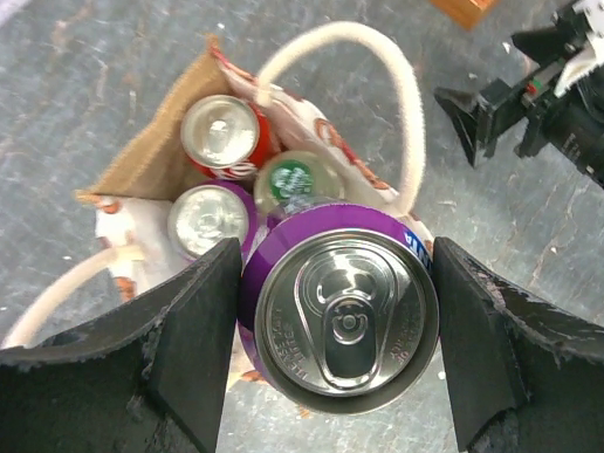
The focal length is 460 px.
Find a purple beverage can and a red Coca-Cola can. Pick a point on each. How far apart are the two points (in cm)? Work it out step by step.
Purple beverage can: at (338, 304), depth ≈ 12.2 cm
Red Coca-Cola can: at (226, 132), depth ≈ 32.8 cm
Gap across the image ≈ 10.8 cm
Depth gap = 32.8 − 12.2 = 20.6 cm
Distance = √(gap across the image² + depth gap²) = √(10.8² + 20.6²) = 23.3 cm
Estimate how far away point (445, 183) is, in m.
0.44
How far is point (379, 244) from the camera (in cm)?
12.8
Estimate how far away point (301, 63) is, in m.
0.45
